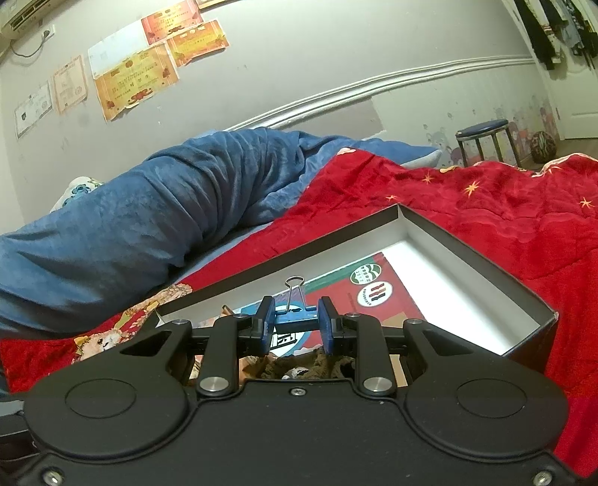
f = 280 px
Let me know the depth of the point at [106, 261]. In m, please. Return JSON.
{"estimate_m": 0.497}

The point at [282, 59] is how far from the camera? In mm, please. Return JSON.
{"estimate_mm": 1141}

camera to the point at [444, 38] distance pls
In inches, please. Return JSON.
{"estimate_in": 51.4}

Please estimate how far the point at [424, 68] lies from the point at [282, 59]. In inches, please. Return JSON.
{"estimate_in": 33.0}

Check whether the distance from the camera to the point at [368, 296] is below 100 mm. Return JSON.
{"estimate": false}

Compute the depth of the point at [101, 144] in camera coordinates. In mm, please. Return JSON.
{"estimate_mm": 1010}

